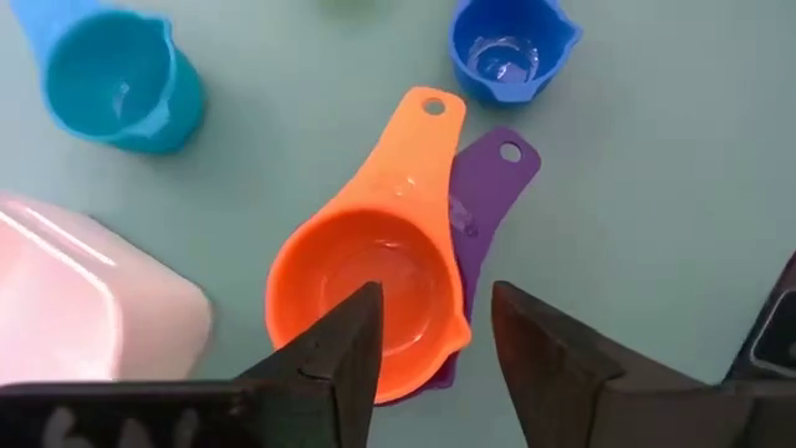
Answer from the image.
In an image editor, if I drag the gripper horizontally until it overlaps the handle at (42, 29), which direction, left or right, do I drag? Left.
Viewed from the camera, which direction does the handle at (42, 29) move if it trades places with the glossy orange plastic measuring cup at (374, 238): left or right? Right.
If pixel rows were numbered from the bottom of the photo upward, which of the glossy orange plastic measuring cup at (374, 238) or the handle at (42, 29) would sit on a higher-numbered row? The handle.
